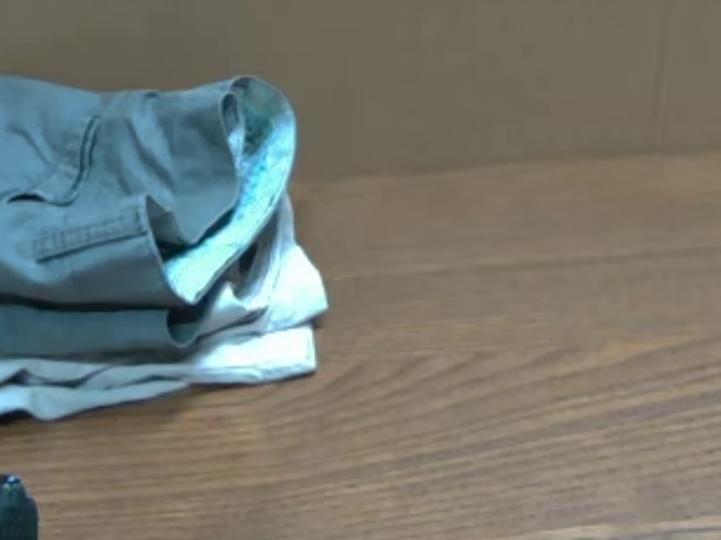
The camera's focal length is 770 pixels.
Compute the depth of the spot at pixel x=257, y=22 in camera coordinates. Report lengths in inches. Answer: 21.8 inches.
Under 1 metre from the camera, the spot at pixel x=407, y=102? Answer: Yes.
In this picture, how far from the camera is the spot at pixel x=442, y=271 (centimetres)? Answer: 48.4 centimetres.
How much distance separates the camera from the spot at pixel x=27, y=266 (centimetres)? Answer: 33.2 centimetres.
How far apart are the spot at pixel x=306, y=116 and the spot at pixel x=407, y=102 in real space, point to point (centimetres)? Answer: 7.9 centimetres.
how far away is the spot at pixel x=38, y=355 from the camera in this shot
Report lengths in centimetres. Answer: 37.2 centimetres.
